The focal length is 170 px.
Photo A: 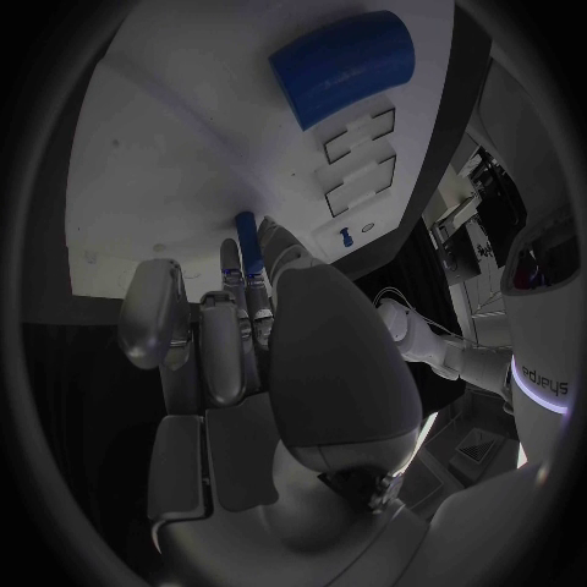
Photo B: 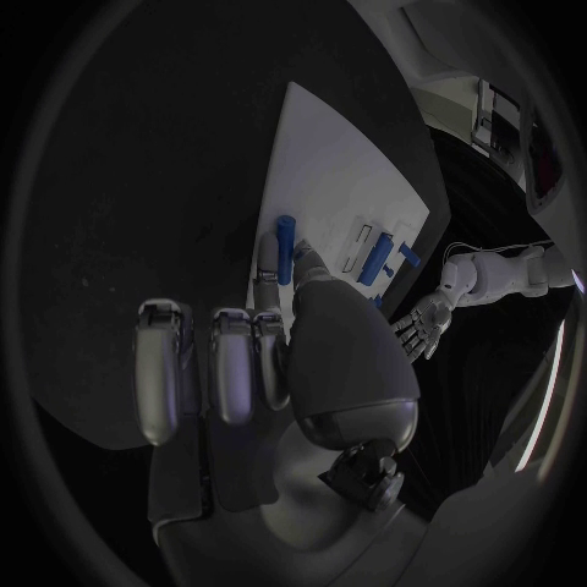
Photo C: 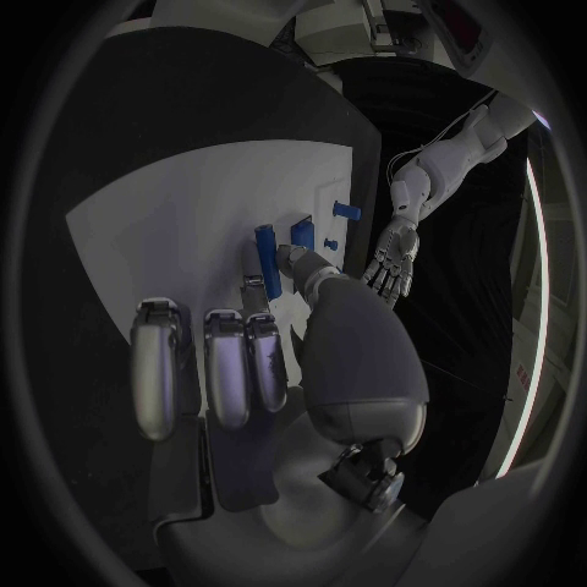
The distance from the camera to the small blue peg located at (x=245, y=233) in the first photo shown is 4.6 inches.
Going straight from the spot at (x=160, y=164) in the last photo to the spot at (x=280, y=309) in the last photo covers 7.4 inches.
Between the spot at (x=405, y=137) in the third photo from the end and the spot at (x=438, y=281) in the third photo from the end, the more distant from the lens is the spot at (x=438, y=281) in the third photo from the end.
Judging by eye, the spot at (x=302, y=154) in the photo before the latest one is 4.3 inches from the camera.
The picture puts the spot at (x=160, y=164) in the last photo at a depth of 2.9 inches.
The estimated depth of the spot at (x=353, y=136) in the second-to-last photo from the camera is 4.6 inches.
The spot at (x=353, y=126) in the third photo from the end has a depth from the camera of 3.2 inches.
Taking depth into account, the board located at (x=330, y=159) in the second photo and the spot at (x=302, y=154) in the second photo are 1.1 inches apart.
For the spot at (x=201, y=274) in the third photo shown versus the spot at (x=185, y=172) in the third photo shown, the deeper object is the spot at (x=201, y=274) in the third photo shown.
